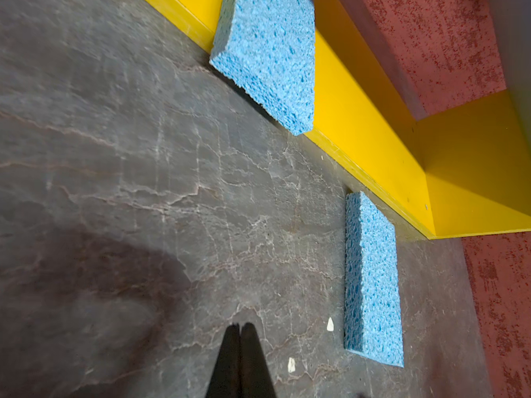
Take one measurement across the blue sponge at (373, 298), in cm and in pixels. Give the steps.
True span: about 11.9 cm
Opposite edges: (373, 205), (373, 359)
Span in the image = 359 - 205 = 154 px
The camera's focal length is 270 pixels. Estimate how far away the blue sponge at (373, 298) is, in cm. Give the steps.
Depth = focal length * true span / span in the image = 270 * 11.9 / 154 = 20.9 cm
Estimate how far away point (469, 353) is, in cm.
45.3
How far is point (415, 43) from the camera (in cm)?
53.2
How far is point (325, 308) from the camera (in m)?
0.186
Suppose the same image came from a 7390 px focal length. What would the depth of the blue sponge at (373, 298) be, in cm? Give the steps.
Depth = focal length * true span / span in the image = 7390 * 11.9 / 154 = 571.0 cm
